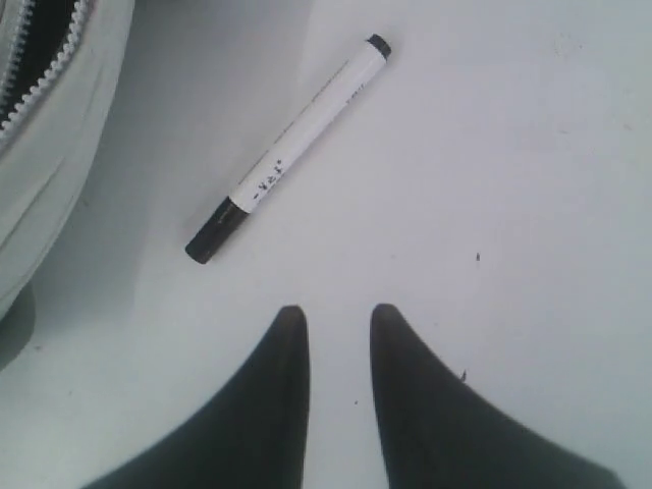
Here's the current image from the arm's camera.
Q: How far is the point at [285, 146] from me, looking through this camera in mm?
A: 241
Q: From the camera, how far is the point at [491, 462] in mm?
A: 60
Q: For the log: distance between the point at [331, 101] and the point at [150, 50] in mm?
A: 94
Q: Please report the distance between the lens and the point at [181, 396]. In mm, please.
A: 251
